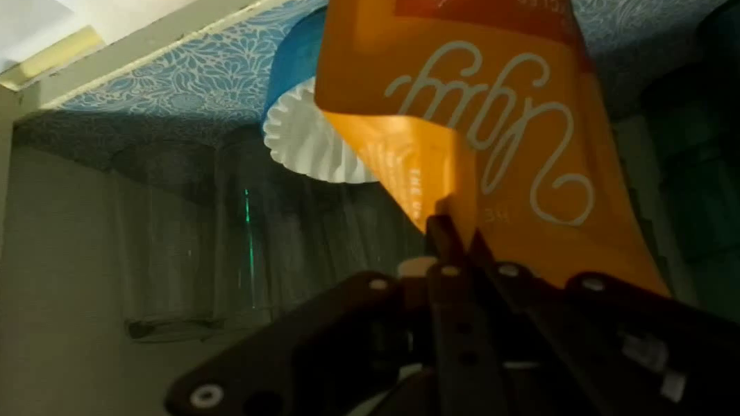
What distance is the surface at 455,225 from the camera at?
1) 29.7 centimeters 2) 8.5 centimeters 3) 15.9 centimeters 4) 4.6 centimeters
3
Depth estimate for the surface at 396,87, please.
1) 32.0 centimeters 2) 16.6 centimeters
2
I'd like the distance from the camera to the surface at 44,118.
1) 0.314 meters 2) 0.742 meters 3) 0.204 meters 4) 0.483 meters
1
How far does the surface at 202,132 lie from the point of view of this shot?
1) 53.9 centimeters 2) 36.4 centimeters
2
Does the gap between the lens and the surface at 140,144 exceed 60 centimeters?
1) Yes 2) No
2
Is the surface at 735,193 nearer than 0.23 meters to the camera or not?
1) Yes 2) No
2
